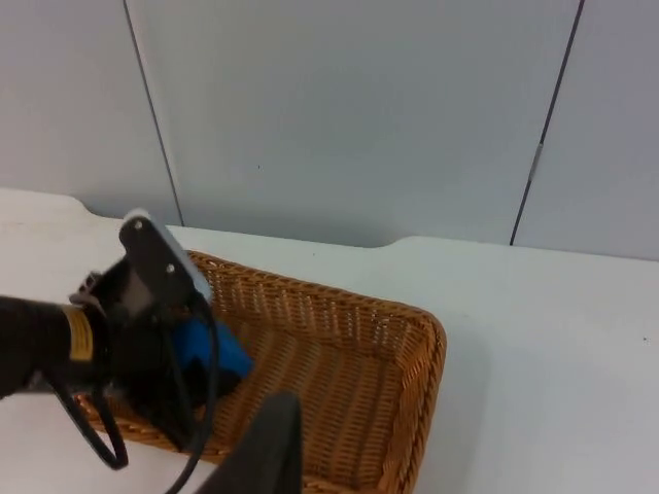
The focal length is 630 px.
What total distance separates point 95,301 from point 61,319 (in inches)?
1.97

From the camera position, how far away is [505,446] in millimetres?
558

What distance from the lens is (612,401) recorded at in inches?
23.11

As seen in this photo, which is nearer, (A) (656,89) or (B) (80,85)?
(A) (656,89)

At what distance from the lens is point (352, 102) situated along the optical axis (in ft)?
2.042

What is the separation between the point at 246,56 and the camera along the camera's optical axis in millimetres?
605

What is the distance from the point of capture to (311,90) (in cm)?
62.1

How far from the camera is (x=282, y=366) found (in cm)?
60.5

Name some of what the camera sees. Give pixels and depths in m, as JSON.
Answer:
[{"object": "basket", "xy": [412, 340], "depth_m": 0.581}, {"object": "blue block", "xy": [232, 354], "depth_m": 0.532}]

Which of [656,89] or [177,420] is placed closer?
[177,420]

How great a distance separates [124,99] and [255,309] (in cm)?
26.6

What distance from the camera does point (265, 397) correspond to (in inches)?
22.84

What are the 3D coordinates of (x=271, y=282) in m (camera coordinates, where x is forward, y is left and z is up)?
(0.608, 0.056, -0.017)

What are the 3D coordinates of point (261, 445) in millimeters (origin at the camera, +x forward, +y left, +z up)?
(93, 10, -27)

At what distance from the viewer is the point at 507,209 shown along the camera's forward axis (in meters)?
0.691

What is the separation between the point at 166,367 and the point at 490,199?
1.312 feet

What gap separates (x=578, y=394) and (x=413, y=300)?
185 millimetres

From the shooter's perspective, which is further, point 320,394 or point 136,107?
point 136,107
